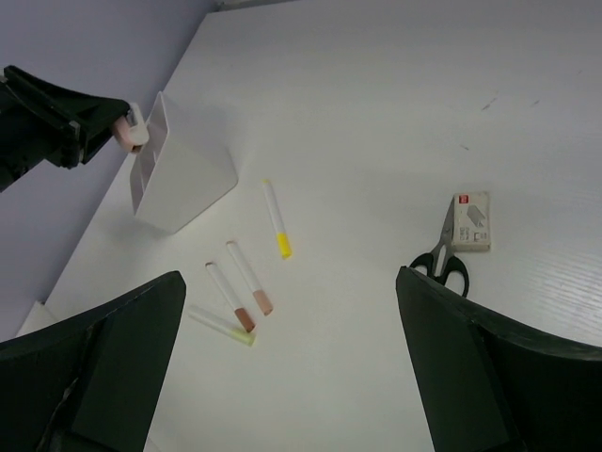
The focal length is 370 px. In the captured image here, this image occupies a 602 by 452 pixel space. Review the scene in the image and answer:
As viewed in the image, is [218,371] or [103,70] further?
[103,70]

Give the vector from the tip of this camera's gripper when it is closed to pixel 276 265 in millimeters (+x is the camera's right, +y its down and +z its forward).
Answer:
(-27, 25, 304)

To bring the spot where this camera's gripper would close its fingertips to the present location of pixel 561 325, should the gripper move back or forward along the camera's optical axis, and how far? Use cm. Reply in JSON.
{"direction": "forward", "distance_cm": 13.8}

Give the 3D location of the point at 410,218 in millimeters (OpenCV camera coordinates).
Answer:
(112, -10, 385)

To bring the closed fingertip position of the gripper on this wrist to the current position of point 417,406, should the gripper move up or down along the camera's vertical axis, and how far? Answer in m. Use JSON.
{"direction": "down", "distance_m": 0.134}

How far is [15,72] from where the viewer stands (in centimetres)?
37.2

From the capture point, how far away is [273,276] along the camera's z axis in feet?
1.474

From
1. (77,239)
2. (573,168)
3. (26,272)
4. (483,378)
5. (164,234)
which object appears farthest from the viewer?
(77,239)

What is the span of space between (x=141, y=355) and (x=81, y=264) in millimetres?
691

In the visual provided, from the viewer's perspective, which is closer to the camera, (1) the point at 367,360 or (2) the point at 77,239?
(1) the point at 367,360

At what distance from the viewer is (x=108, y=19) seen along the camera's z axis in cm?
68.5

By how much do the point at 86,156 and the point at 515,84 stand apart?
0.478m

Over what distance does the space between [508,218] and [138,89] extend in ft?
2.397

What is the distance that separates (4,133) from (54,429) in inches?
15.32

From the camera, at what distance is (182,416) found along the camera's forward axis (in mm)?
442

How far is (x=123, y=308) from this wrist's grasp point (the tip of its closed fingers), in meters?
0.065

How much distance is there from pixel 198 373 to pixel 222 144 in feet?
1.032

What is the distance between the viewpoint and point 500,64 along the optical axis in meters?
0.397

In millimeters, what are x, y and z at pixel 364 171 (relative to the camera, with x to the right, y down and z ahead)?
(72, -67, 437)

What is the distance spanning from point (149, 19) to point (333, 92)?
0.476 metres

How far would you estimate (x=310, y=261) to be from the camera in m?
0.430

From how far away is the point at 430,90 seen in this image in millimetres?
432

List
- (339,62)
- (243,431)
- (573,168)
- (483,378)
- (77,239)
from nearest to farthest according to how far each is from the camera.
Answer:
(483,378) < (573,168) < (243,431) < (339,62) < (77,239)

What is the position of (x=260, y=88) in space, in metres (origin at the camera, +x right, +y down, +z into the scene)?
(-0.070, -0.228, 0.605)

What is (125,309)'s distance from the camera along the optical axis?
0.332ft

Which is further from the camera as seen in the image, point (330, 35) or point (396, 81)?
point (330, 35)

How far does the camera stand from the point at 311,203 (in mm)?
460
